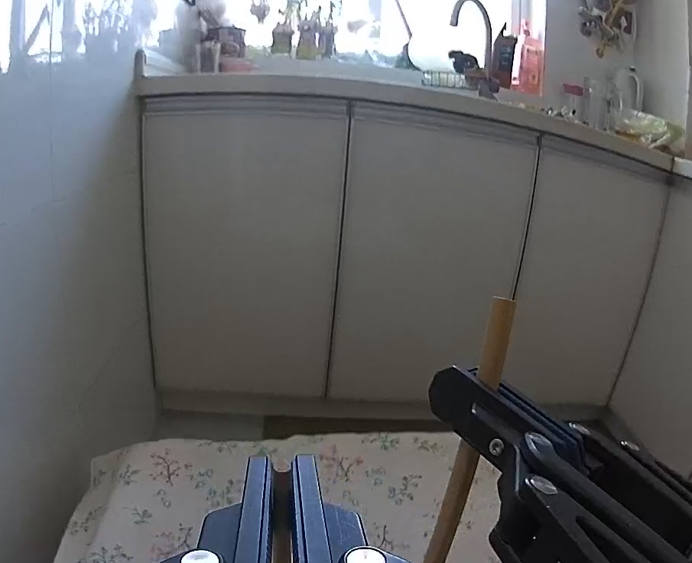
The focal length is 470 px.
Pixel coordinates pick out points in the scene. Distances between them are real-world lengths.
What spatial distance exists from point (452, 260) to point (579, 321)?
0.390 meters

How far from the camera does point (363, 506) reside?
461mm

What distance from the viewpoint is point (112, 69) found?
660 mm

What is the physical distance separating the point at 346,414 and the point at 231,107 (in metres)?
0.733

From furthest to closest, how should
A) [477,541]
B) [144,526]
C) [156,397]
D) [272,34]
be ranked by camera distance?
1. [272,34]
2. [156,397]
3. [477,541]
4. [144,526]

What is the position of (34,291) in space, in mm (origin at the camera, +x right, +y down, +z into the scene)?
(-371, 1, 479)

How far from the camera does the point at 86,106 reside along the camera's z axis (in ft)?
1.922

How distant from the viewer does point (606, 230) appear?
3.267 ft

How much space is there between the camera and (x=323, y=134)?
34.49 inches

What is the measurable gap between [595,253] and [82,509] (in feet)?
3.675

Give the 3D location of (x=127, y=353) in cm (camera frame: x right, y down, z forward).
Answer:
(-42.3, 13.4, 83.9)

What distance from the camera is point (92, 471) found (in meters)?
0.533

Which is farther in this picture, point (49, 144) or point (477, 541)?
point (49, 144)

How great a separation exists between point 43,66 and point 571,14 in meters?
1.587

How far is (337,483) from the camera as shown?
48.8 centimetres

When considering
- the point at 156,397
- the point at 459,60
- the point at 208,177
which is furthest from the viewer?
the point at 459,60

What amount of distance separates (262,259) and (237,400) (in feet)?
1.167

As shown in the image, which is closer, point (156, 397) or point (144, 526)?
point (144, 526)

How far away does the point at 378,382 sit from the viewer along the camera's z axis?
41.98 inches

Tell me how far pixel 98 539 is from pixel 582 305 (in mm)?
1093

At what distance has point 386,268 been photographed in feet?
3.206

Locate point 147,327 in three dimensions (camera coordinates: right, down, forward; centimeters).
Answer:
(-42.9, 9.4, 95.6)

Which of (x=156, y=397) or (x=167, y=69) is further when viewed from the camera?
(x=156, y=397)
